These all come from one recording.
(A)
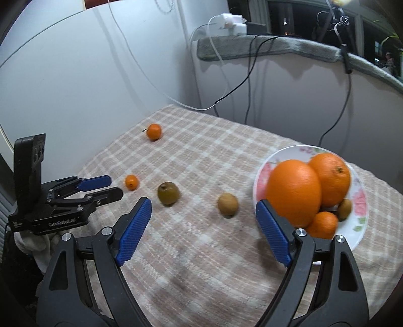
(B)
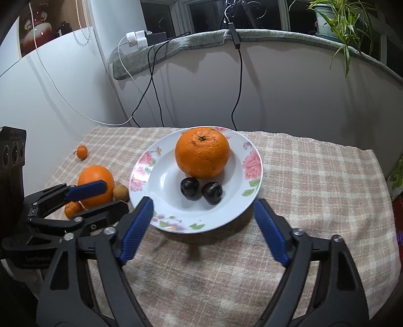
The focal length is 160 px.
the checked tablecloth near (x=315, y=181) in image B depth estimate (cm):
18.0
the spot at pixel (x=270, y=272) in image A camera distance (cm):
12.7
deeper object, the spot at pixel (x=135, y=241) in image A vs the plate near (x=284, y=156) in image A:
plate near (x=284, y=156) in image A
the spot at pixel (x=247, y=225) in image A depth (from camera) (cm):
17.8
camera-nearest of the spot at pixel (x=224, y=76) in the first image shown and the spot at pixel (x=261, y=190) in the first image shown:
spot at pixel (x=261, y=190) in the first image shown
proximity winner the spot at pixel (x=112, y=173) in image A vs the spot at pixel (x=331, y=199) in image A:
spot at pixel (x=331, y=199) in image A
